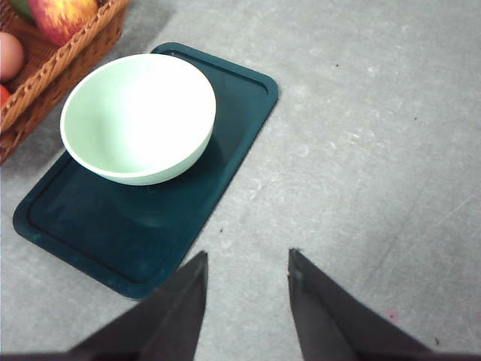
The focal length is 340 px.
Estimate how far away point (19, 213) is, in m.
0.32
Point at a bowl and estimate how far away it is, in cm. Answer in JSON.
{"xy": [137, 118], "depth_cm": 35.1}
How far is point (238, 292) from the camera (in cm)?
28.7
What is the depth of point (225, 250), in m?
0.30
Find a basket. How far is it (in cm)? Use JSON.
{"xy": [54, 68], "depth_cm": 32.4}
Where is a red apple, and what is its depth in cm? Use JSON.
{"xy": [58, 18], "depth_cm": 35.5}
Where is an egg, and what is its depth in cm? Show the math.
Location: (12, 56)
Opposite edges: (12, 35), (12, 78)
Apparent size = 78 - 35 = 43 px
Real size: about 4.7 cm
Depth = focal length * real size / apparent size = 340 * 4.7 / 43 = 37.2 cm
